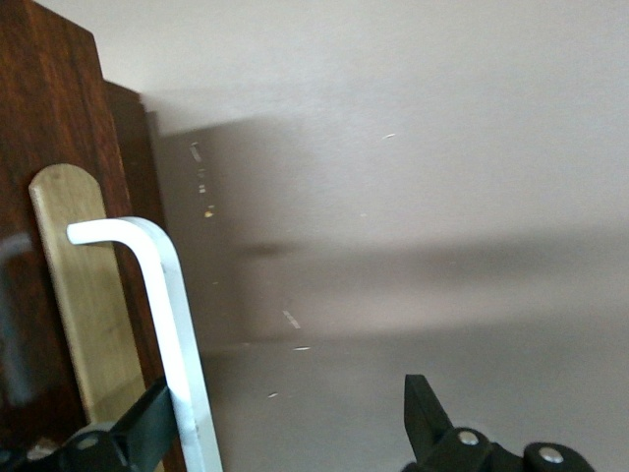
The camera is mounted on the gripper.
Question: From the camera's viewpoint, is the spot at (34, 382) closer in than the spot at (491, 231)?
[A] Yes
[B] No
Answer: [A] Yes

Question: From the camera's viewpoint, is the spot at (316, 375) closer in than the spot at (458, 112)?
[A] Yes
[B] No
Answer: [B] No

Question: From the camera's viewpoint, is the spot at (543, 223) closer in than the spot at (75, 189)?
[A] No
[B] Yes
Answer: [A] No

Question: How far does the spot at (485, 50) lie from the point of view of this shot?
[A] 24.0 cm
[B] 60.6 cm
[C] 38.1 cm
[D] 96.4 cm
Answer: [A] 24.0 cm

